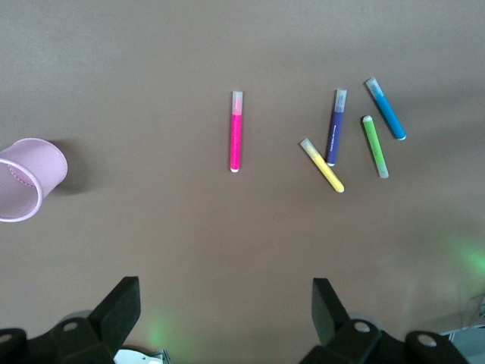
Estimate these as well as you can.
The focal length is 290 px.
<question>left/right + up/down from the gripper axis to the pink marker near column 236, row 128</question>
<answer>Left by 0.3 cm, up by 12.6 cm.</answer>
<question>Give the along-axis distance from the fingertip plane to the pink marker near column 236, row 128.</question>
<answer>32.0 cm.</answer>
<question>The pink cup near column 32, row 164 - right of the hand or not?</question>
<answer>No.</answer>
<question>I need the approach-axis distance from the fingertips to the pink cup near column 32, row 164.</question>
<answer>22.5 cm.</answer>
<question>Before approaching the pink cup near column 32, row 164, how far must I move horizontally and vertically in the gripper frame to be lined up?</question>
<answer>Left by 26.8 cm, up by 7.0 cm.</answer>
